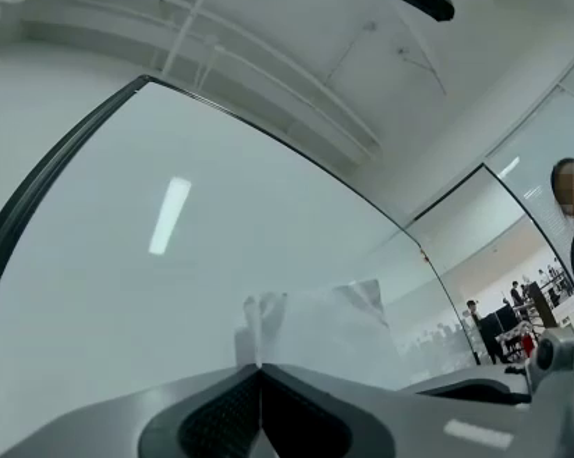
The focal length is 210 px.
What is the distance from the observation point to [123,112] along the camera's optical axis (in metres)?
0.174

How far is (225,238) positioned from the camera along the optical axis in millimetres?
146

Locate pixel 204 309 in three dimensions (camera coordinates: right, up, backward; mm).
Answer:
(-44, -42, -100)

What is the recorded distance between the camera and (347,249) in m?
0.280

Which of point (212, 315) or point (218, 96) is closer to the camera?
point (212, 315)

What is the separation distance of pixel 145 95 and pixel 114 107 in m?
0.078

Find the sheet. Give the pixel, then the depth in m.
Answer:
(328,319), 0.159 m

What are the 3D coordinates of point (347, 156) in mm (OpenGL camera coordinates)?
(775, 934, -2674)

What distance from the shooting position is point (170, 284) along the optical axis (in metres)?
0.097

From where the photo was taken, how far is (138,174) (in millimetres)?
132

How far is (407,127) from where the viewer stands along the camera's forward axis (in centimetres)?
229.4

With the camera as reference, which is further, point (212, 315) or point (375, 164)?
point (375, 164)

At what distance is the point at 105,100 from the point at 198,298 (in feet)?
0.802

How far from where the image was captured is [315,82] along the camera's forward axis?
6.339ft

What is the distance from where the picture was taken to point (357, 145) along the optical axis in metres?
2.496

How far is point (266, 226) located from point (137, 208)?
0.107 meters

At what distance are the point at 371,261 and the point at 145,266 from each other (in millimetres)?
306

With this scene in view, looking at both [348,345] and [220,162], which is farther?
[220,162]
